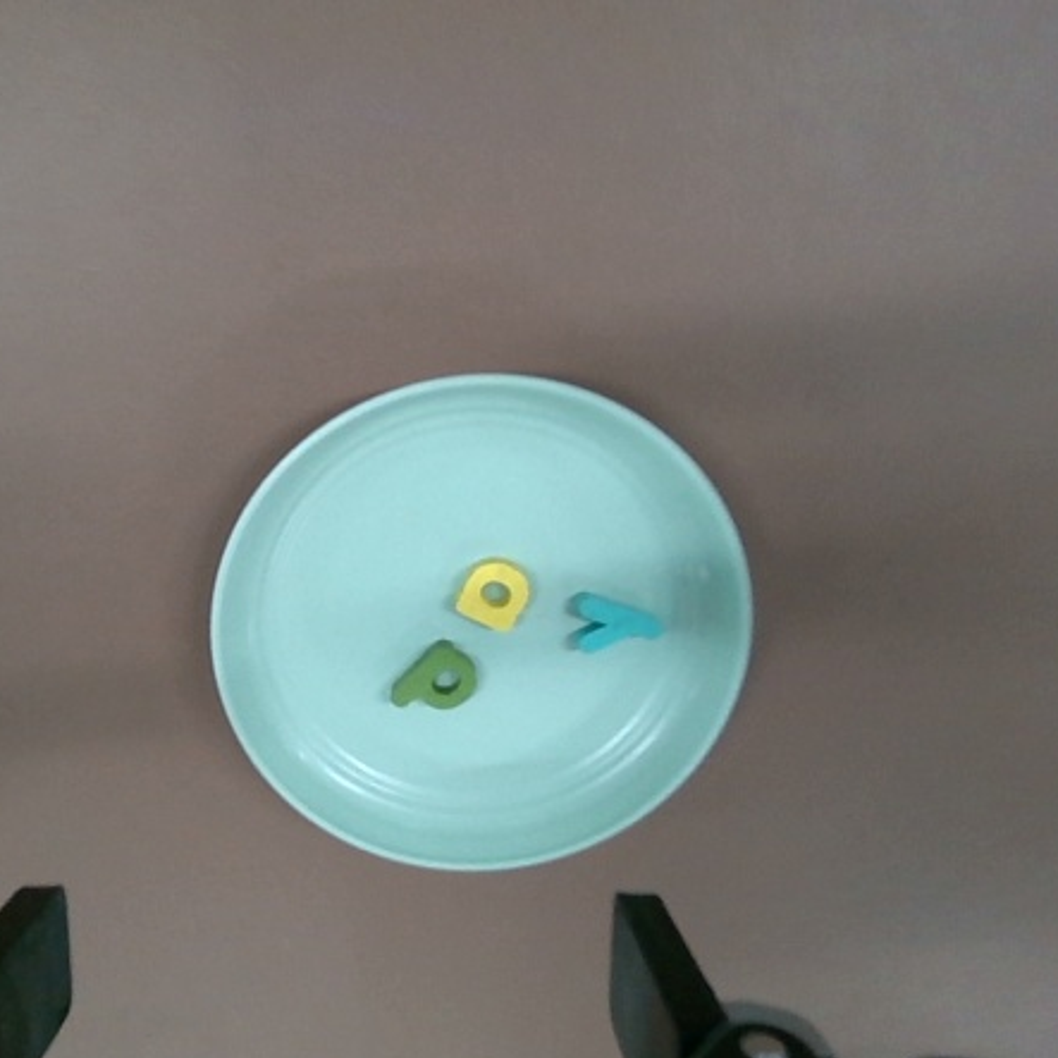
Width of the blue plate please. No need to be exact.
20 centimetres

